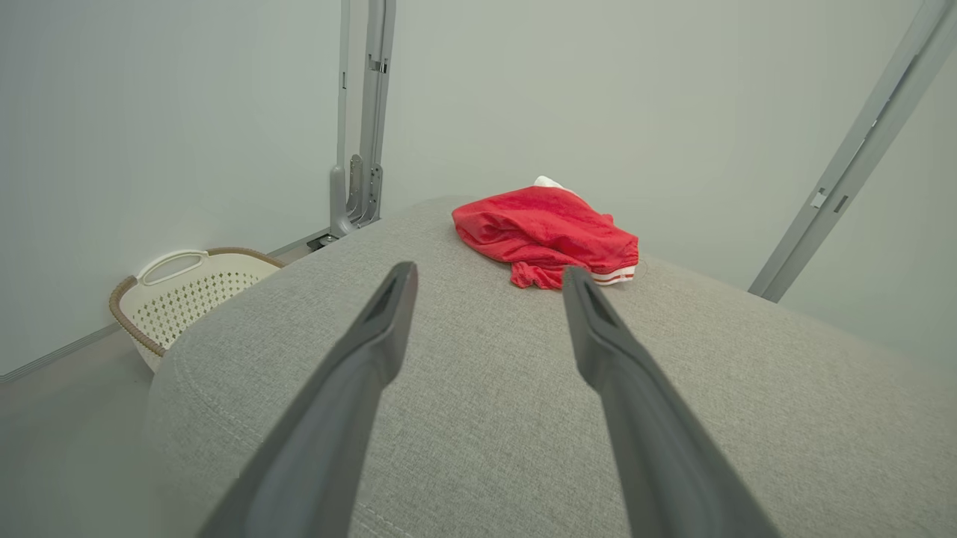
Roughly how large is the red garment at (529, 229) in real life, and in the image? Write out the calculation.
True size ≈ 18.1 cm
Edge pixels: (481, 199), (616, 283)
Apparent size = sqrt((616 - 481)^2 + (283 - 199)^2) = 159 px
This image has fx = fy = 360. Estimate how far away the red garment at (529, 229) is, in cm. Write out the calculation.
Distance = focal length * true size / apparent size = 360 * 18.1 / 159 = 41.0 cm
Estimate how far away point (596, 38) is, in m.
0.693
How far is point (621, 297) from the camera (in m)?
0.390
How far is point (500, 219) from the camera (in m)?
0.391
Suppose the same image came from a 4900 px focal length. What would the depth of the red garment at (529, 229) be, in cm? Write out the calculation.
Distance = focal length * true size / apparent size = 4900 * 18.1 / 159 = 557.8 cm
